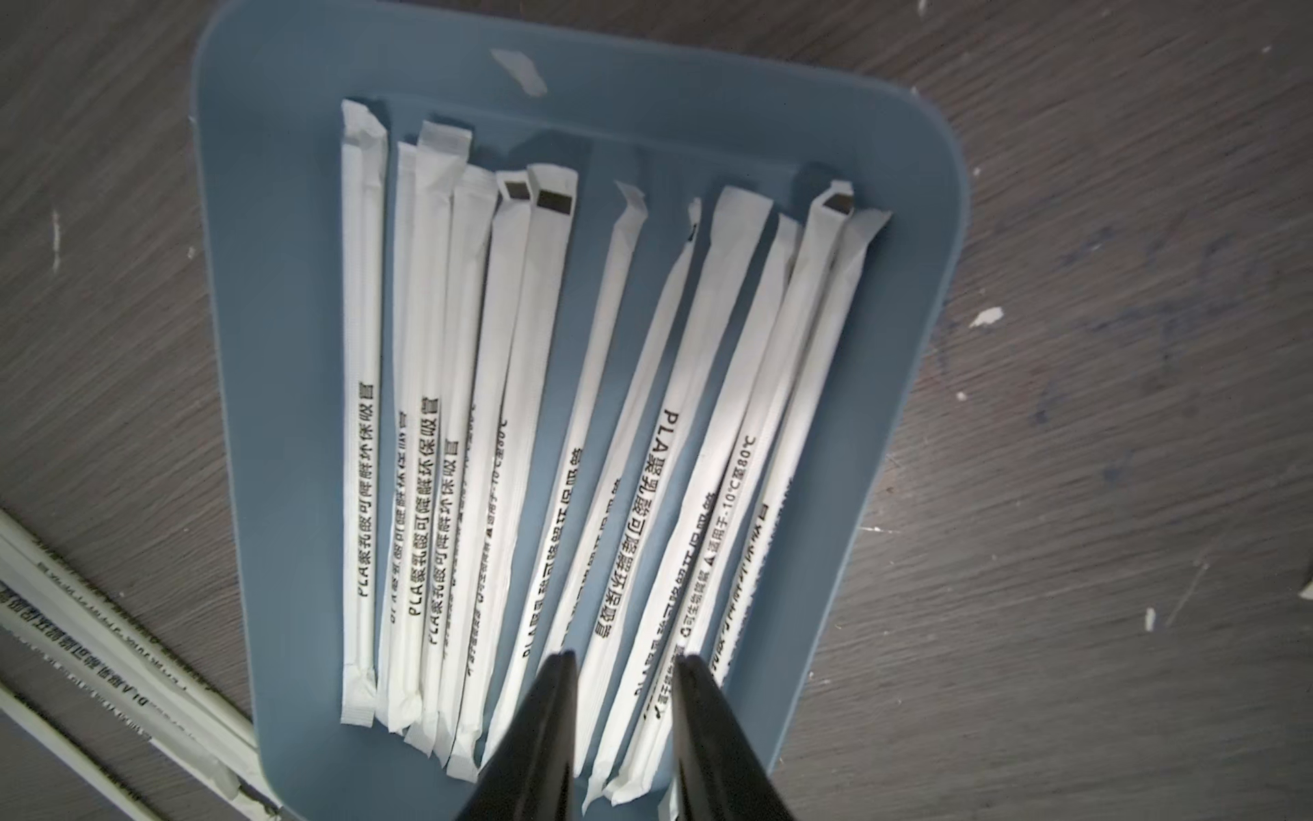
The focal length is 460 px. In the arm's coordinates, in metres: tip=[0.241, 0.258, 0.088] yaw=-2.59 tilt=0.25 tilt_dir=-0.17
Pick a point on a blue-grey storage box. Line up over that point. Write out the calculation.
Blue-grey storage box: pixel (677, 121)
Going straight down, the gripper lands at: (679, 511)
Offset right in the image ≈ -0.003 m
Offset up in the image ≈ 0.109 m
Image right, in the arm's axes = (cos(yaw), sin(yaw)) = (cos(-2.59), sin(-2.59)) = (-0.852, -0.524)
Image up, in the arm's axes = (-sin(yaw), cos(yaw)) = (0.524, -0.852)
Move = offset right × image right + offset up × image up = -0.003 × (-0.852, -0.524) + 0.109 × (0.524, -0.852) = (0.060, -0.091) m
Goal = tip + move = (0.241, 0.258) + (0.060, -0.091) = (0.301, 0.167) m
Distance to move = √(0.060² + (-0.091)²) = 0.109 m
Lined up already (within 0.02 m)? 0.109 ≥ 0.02, so no
